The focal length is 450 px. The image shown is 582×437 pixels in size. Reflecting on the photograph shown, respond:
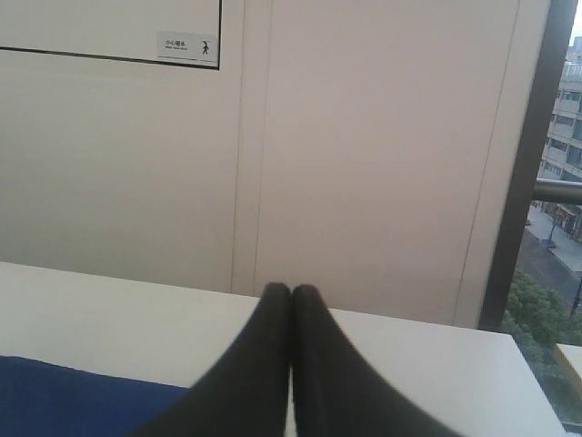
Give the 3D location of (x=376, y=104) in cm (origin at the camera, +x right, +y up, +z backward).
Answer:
(16.9, 18.3, -87.4)

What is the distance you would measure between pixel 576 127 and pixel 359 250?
56.1cm

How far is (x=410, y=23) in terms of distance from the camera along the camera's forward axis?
0.828m

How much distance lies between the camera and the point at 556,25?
2.656 feet

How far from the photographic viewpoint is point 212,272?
103.1 cm

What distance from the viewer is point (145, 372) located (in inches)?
23.18

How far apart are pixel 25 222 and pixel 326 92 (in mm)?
747

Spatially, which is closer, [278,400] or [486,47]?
[278,400]

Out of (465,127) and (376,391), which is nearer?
(376,391)

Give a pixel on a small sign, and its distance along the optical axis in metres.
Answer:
(186, 44), 0.885 metres

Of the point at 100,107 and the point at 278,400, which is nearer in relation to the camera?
the point at 278,400

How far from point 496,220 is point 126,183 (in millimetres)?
784

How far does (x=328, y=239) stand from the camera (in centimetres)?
97.2

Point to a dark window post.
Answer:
(523, 174)

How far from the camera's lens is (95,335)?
0.661 m

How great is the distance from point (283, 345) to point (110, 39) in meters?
0.955

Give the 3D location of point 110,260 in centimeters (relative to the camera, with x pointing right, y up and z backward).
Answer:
(-41.9, -14.6, -105.2)

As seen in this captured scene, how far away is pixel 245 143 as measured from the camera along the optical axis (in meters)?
0.927

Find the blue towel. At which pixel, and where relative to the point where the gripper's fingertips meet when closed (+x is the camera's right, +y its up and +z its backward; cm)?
[74,401], offset (-25.1, -20.4, -40.8)

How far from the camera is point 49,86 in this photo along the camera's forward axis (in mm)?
944
